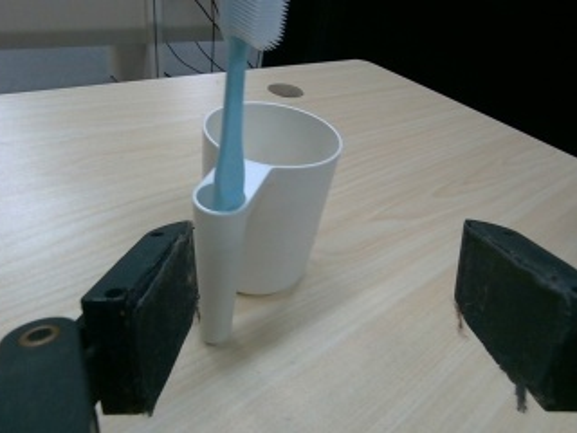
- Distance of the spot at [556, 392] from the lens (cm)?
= 6.9
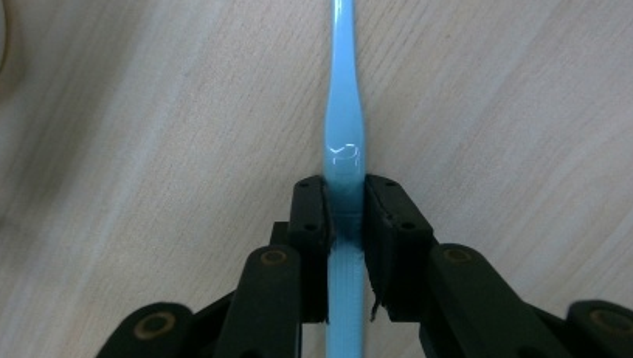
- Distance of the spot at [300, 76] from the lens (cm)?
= 9.8
